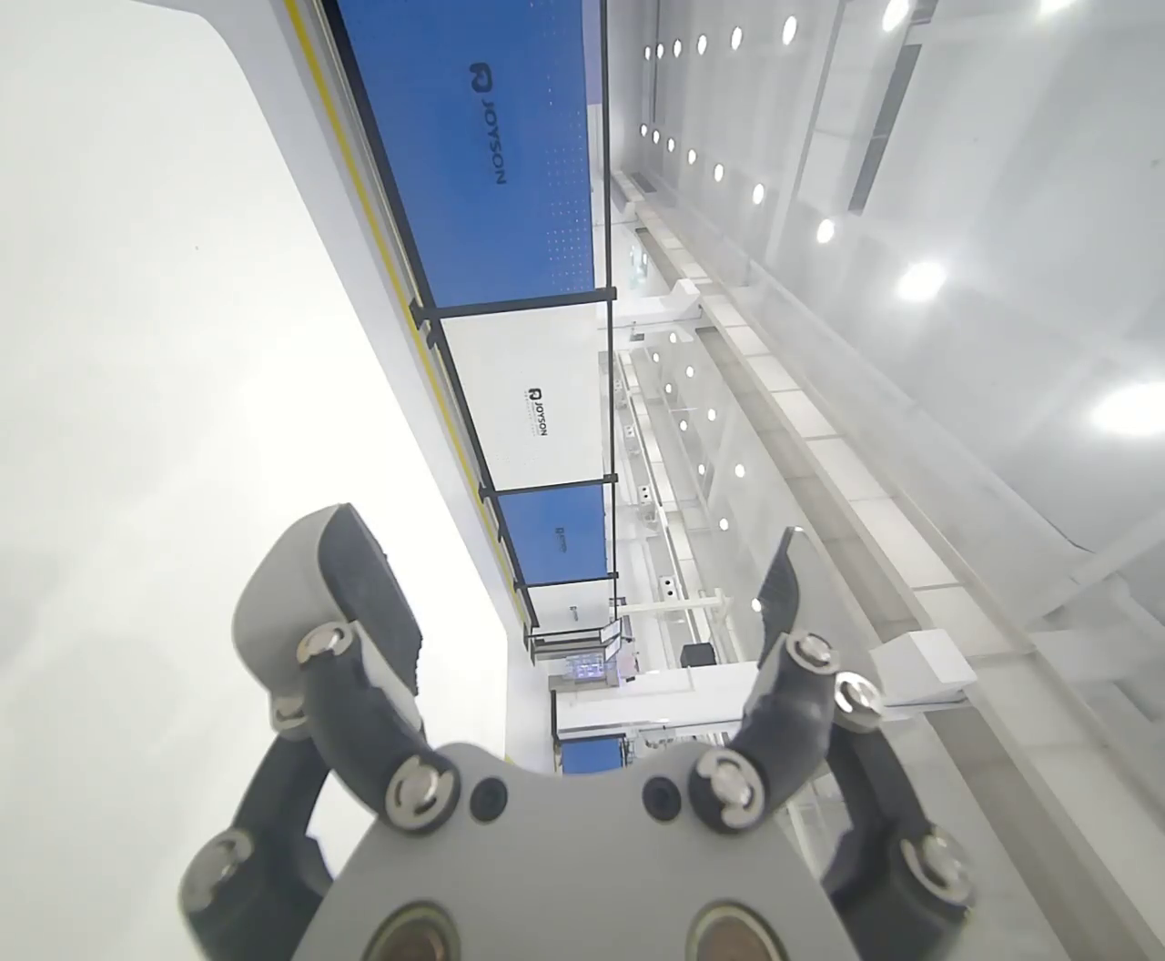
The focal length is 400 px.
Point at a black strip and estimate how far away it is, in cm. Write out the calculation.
Location: (596, 295)
Opposite edges: (421, 315), (617, 292)
Apparent span = √((617 − 421)² + (315 − 292)²) = 197 px
Physical span ≈ 82.3 cm
Depth = focal length × physical span ÷ apparent span = 400 × 82.3 ÷ 197 = 167.1 cm
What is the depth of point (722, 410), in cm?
537.8
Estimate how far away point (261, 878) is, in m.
0.061
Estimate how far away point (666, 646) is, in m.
4.420
